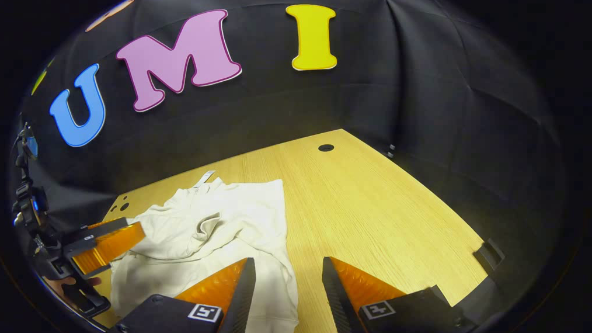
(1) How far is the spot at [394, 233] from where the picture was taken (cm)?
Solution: Somewhere near 30.8 cm.
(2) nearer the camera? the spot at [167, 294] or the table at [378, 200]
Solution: I'd say the spot at [167, 294].
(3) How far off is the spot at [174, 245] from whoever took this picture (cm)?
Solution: Depth: 33.7 cm.
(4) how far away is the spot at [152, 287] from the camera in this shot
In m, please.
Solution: Its depth is about 0.228 m.
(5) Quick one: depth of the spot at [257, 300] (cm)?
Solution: I'd say 22.3 cm.
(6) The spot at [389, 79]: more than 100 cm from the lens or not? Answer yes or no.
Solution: No.
